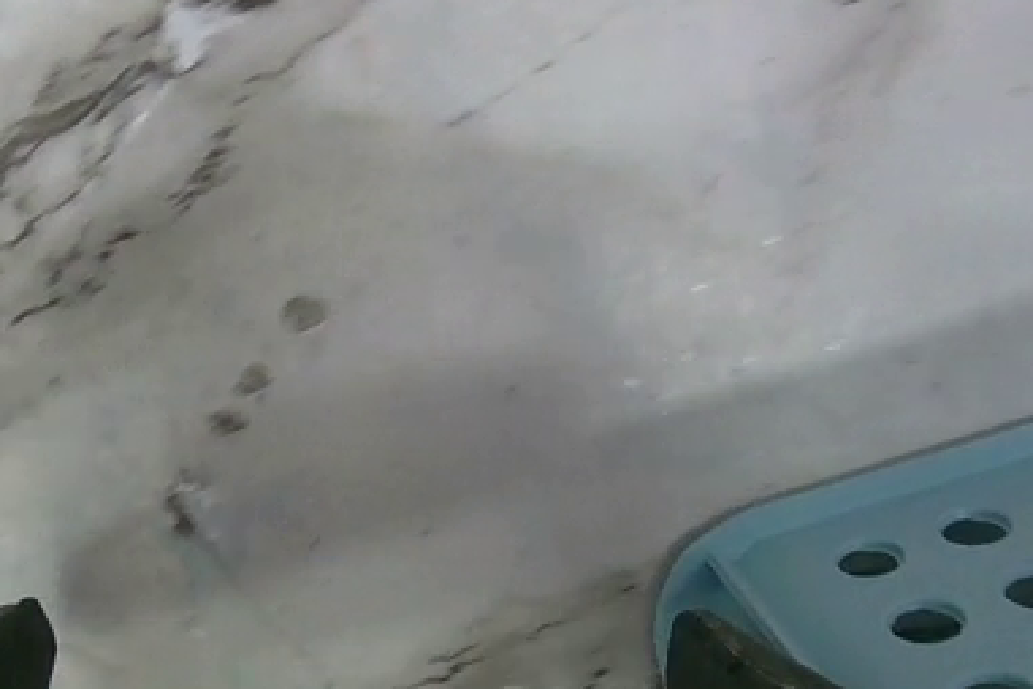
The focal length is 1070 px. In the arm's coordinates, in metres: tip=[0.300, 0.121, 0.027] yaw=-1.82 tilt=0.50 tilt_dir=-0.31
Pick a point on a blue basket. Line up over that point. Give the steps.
Blue basket: at (1031, 587)
Spot straight below the gripper: (352, 592)
Offset right in the picture: about 0.087 m
Offset up in the picture: about 0.011 m
Picture right, in the arm's axes = (cos(yaw), sin(yaw)) = (cos(-1.82), sin(-1.82)) = (-0.247, -0.969)
Picture up, in the arm's axes = (-sin(yaw), cos(yaw)) = (0.969, -0.247)
Move = offset right * picture right + offset up * picture up = 0.087 * (-0.247, -0.969) + 0.011 * (0.969, -0.247) = (-0.011, -0.087) m
Goal = tip + move = (0.300, 0.121) + (-0.011, -0.087) = (0.289, 0.034) m
Distance to move = sqrt((-0.011)^2 + (-0.087)^2) = 0.088 m
Lined up already (within 0.02 m)? 0.088 >= 0.02, so no
